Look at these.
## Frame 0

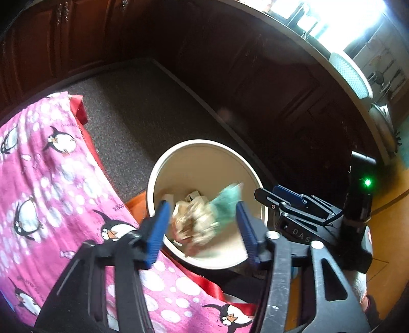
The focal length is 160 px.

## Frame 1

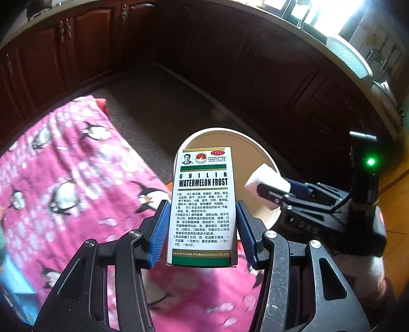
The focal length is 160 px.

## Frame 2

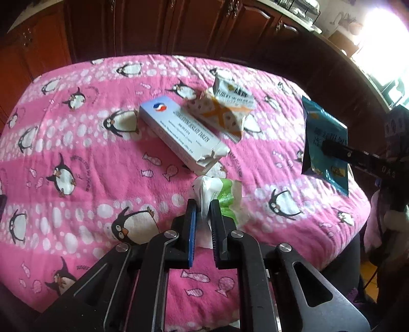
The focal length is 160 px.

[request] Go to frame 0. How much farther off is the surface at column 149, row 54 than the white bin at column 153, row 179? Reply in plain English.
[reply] 81.3 cm farther.
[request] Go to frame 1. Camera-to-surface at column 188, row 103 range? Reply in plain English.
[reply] About 106.3 cm from the camera.
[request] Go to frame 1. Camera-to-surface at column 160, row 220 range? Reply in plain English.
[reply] It's about 9.5 cm away.
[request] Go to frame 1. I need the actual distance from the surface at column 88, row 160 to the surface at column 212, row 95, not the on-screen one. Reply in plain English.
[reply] They're about 105.9 cm apart.
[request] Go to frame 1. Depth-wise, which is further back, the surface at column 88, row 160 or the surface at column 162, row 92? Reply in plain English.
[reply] It would be the surface at column 162, row 92.
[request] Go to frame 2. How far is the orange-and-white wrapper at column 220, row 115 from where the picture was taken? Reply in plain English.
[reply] Maybe 19.5 cm.
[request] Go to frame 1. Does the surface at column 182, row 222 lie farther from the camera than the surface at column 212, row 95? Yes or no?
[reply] No
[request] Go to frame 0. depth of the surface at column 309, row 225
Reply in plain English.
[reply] I'd say 11.9 cm.
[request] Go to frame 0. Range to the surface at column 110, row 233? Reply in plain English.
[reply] Estimated at 12.6 cm.
